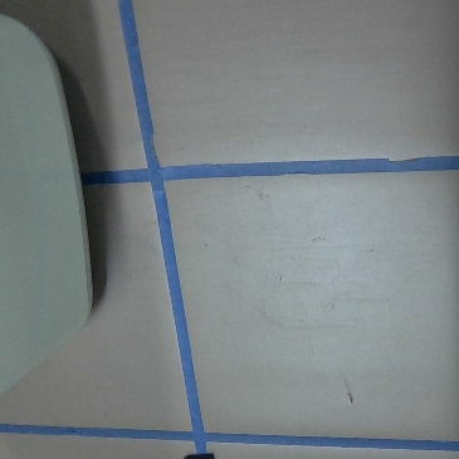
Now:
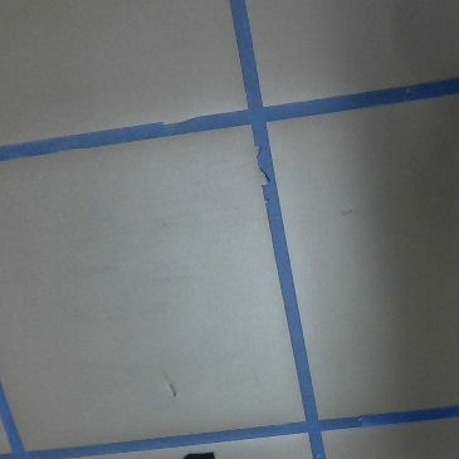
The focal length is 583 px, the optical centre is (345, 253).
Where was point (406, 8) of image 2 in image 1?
out of view
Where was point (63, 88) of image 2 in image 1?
[300, 117]
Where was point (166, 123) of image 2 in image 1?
[391, 160]
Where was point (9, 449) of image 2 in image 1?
[190, 428]
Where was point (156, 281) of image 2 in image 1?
[354, 300]
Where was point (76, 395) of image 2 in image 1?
[260, 390]
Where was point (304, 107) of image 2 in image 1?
out of view
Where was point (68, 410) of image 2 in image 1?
[250, 402]
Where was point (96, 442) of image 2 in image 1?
[270, 432]
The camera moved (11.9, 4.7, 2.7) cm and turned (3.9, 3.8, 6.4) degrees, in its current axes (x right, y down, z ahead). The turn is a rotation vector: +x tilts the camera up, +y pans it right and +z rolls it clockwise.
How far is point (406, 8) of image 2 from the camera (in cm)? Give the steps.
In image 1: out of view, so can't triangulate
Depth ≈ 36.6 cm
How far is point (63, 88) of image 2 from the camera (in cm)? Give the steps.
In image 1: (300, 117)
Lens distortion: small
With the camera's turn undone = (300, 117) rotated by (-3.9, -3.8, -6.4) degrees = (249, 165)
Disparity in x = 249 - 63 = 186 px
Pixels from centre = 249 - 345 = -96 px
Depth = (focal length × move right - pixels from centre × move ahead) / disparity = (583 × 11.9 - (-96) × 2.7) / 186 = (6937.7 - (-259.2)) / 186 = 7196.9 / 186 = 38.7 cm
